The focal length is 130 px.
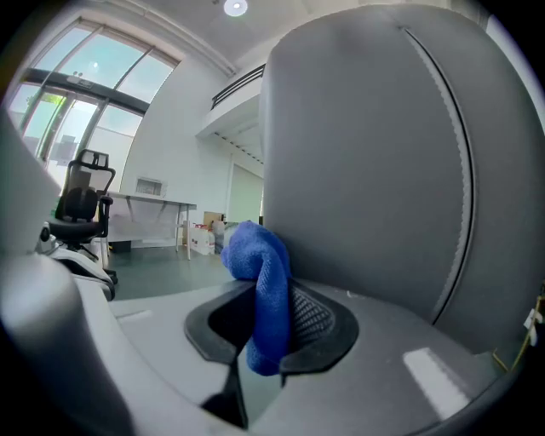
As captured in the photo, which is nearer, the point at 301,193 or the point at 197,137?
the point at 301,193

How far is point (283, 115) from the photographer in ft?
0.342

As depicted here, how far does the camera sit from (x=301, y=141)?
10.0 cm

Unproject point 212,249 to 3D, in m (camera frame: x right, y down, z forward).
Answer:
(-1.315, 0.721, 2.492)

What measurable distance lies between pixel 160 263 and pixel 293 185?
1779 millimetres

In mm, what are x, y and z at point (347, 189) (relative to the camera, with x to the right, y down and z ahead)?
(54, -19, 88)

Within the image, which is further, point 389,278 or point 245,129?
point 245,129

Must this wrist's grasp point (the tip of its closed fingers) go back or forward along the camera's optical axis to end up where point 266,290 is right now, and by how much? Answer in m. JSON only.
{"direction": "back", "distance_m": 0.023}

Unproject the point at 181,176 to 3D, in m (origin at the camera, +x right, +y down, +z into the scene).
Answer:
(-1.952, -0.793, 2.289)

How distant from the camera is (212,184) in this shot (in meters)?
2.949

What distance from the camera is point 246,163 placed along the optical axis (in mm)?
3857

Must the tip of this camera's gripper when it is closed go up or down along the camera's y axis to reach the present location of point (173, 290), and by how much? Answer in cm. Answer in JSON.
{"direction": "down", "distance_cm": 51.2}

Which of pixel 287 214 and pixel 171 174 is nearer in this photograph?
pixel 287 214

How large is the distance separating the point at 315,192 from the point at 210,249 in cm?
270.9

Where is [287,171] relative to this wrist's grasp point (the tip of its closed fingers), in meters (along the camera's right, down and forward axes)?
(0.018, -0.092, 0.006)

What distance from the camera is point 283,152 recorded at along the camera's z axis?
0.112 m

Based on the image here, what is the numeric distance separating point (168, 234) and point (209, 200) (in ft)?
4.720

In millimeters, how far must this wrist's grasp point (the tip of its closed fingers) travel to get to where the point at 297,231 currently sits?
47

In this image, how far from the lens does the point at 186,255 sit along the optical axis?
1637 mm

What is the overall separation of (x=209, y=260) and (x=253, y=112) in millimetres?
2700

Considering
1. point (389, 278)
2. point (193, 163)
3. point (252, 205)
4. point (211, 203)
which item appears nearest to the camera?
point (389, 278)

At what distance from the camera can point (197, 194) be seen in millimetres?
2651

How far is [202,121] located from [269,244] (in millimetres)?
3475

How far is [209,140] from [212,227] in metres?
2.119

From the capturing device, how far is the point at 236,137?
2.933 m

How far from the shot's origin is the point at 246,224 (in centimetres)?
11.0

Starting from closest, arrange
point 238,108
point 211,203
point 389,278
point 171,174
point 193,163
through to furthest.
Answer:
point 389,278
point 238,108
point 171,174
point 193,163
point 211,203
